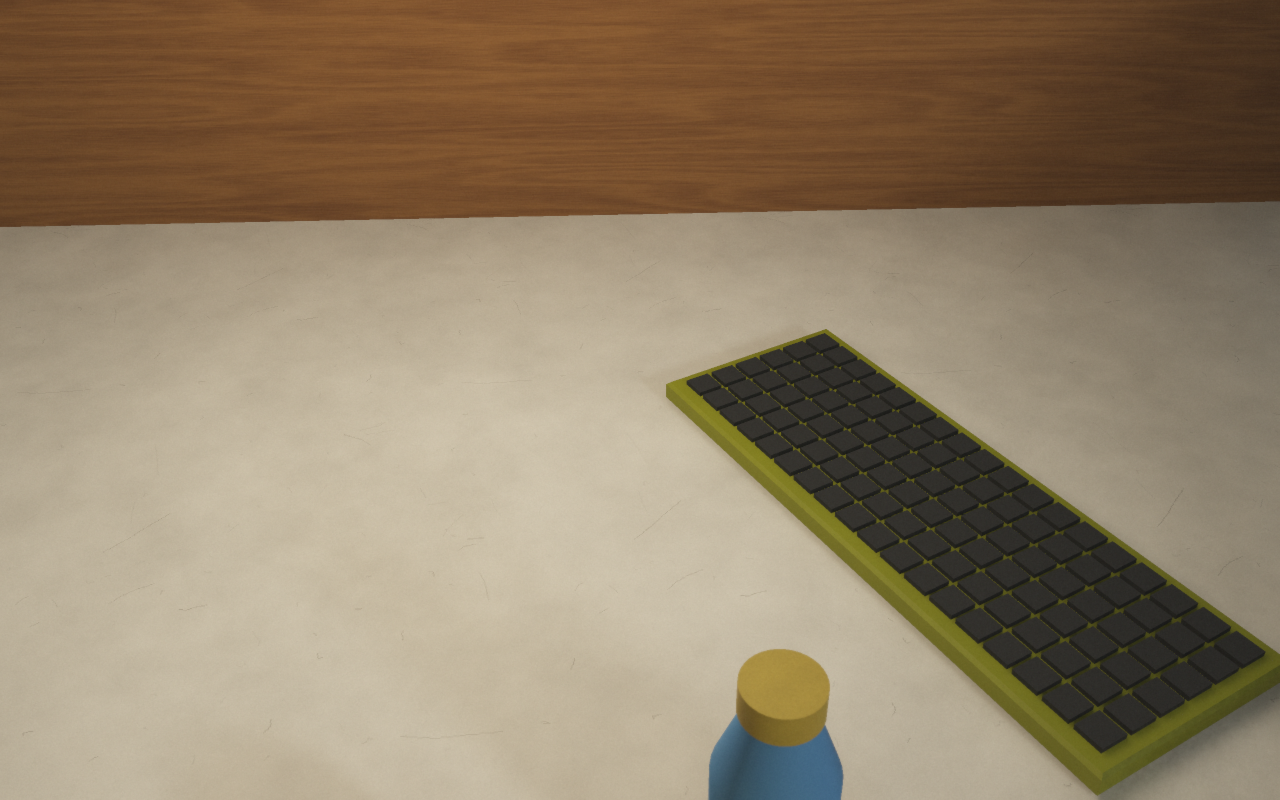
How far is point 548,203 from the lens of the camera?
3.243 ft

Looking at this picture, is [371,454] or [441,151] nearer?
[371,454]

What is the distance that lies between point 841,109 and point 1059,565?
1.513ft

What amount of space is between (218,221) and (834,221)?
51.2cm

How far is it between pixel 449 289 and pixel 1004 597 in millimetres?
478

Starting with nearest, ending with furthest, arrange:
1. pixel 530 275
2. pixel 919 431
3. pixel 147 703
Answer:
pixel 147 703 → pixel 919 431 → pixel 530 275

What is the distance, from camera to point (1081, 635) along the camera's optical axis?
1.886 feet

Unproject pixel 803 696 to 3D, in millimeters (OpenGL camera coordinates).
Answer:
(52, -95, -381)

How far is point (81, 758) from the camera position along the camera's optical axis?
0.54 metres

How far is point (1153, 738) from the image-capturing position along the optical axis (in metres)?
0.53

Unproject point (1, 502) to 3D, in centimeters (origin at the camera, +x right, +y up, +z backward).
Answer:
(-37.2, -6.0, -69.2)

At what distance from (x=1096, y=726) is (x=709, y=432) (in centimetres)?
28.8

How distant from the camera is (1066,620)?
58.3 cm

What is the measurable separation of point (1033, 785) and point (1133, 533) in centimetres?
19.5

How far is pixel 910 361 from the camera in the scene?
2.647ft

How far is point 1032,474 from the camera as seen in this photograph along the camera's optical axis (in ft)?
2.31

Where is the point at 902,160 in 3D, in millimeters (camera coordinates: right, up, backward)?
(216, 197, -975)

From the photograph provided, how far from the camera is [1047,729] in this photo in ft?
1.75

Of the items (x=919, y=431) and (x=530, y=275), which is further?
(x=530, y=275)

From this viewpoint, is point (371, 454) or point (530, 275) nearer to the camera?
point (371, 454)

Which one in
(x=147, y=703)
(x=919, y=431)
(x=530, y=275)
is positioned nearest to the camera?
(x=147, y=703)

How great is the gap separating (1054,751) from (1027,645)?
5.6 centimetres

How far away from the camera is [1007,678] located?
55.7cm
